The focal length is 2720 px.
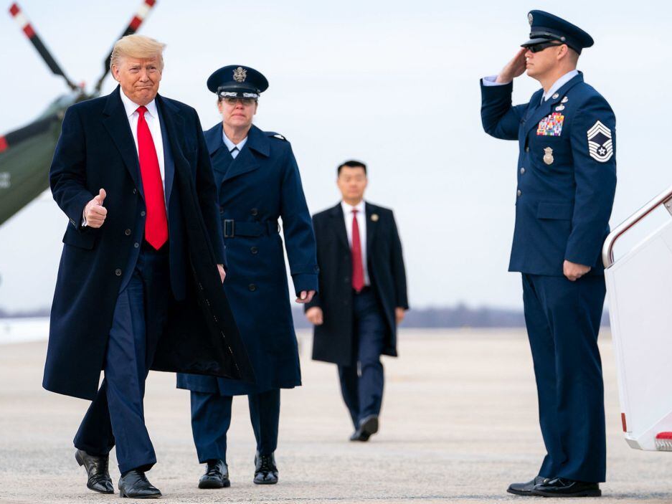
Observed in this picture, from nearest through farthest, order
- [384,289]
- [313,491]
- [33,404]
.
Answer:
[313,491] → [384,289] → [33,404]

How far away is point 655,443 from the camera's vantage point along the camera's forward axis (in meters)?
10.6

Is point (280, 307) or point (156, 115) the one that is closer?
point (156, 115)

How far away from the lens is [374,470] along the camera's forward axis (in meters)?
15.5

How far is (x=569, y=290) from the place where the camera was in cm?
1206

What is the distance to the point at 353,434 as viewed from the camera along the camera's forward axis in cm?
2133

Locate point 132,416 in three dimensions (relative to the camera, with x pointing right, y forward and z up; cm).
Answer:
(-87, 1159, -70)

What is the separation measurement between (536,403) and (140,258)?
65.9ft

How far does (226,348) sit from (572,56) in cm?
208

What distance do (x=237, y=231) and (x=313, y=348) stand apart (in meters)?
7.65

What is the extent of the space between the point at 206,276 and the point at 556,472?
5.88ft

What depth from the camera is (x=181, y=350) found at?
12.5 metres

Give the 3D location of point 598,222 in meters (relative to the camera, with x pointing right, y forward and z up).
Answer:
(1.14, 11.79, 0.13)

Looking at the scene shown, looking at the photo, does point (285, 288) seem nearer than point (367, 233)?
Yes

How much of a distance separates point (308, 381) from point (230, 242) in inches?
1291

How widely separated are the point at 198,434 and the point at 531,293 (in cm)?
220

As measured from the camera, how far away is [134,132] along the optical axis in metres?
12.1

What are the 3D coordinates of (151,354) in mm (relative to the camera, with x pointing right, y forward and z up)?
(-825, 12184, -459)

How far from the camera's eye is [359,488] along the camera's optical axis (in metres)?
13.1

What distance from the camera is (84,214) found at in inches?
448

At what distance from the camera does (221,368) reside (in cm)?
1242

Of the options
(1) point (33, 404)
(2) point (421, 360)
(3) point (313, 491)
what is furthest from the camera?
(2) point (421, 360)

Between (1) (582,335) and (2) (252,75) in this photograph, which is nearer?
(1) (582,335)
